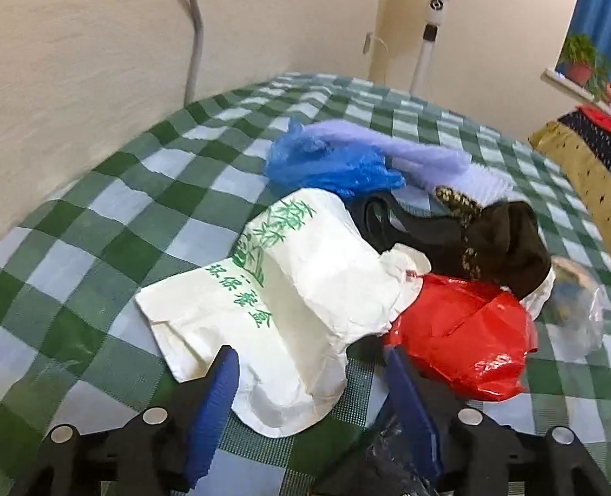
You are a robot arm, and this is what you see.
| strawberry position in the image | not visible |
| white printed bag position in the image | (282, 294) |
| lens-to-surface at (541, 218) distance (cm) | 27.2 |
| farther from lens, the surface at (380, 490) or the surface at (219, 192) | surface at (219, 192) |
